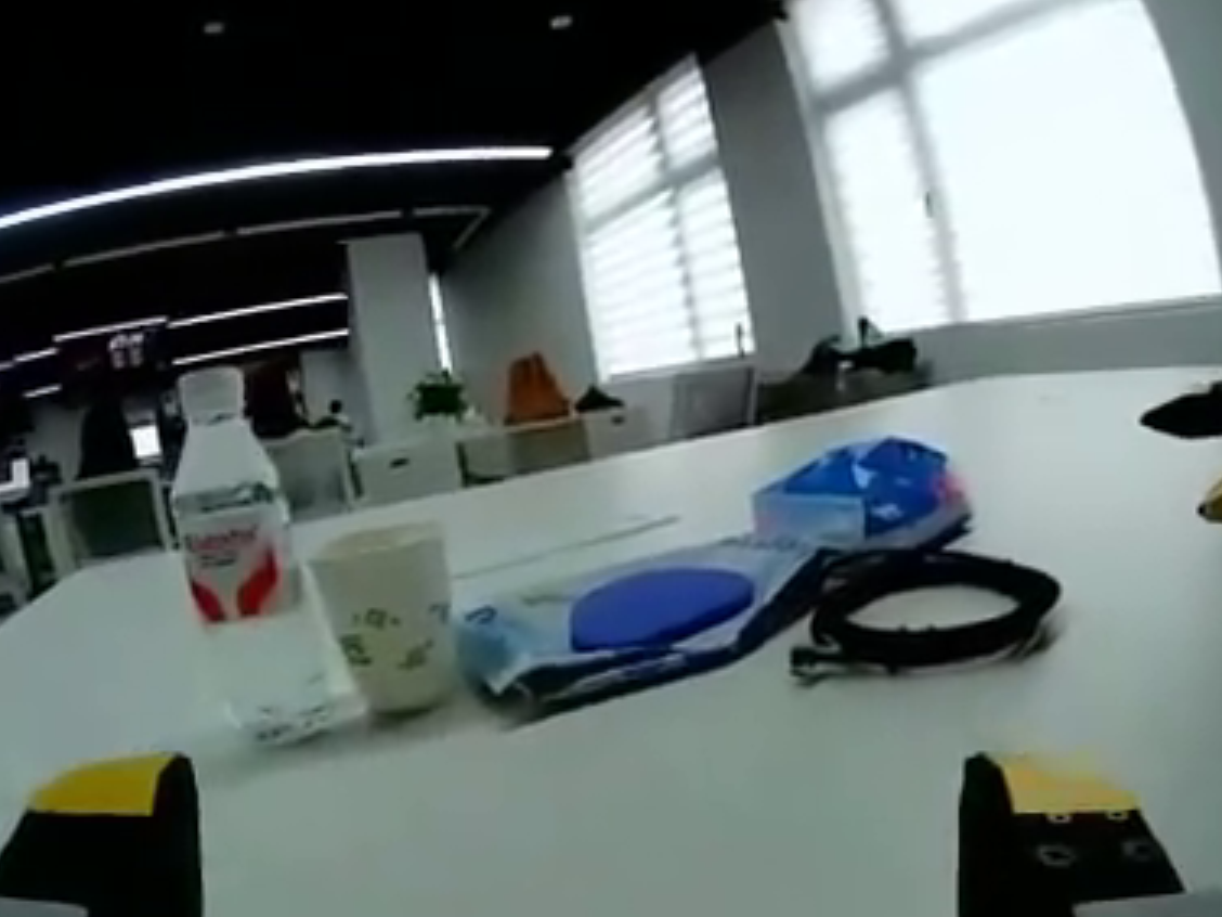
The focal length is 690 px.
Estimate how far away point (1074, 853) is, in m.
0.061
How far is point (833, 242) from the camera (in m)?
2.898
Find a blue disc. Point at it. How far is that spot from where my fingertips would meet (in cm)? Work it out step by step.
Where the fingertips would meet: pixel (582, 707), depth: about 12.4 cm
Blue disc: pixel (648, 609), depth: about 37.1 cm
Forward = object depth - fingertip depth = 37.1 - 12.4 = 24.7 cm
Right of the fingertips: about 3.1 cm
Down from the fingertips: about 4.2 cm
Total distance = sqrt(forward^2 + right^2 + down^2) = sqrt(24.7^2 + 3.1^2 + 4.2^2) = 25.2 cm
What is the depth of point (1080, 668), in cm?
22.3
